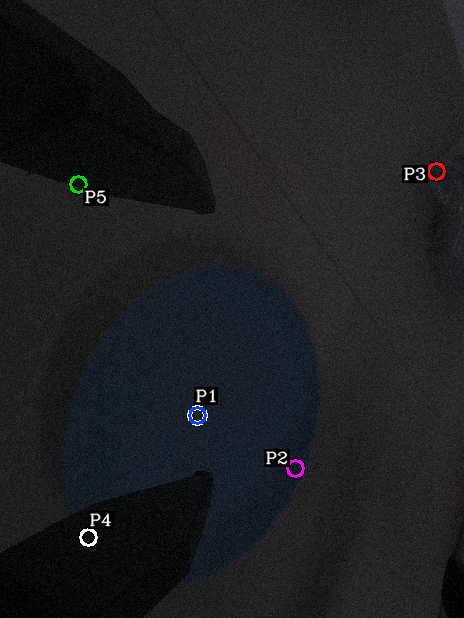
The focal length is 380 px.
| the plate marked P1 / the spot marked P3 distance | 39.0 cm |
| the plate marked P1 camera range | 24.3 cm |
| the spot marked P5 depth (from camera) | 7.9 cm |
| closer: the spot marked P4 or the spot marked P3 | the spot marked P4 |
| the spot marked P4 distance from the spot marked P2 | 23.6 cm |
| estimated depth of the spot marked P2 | 28.5 cm |
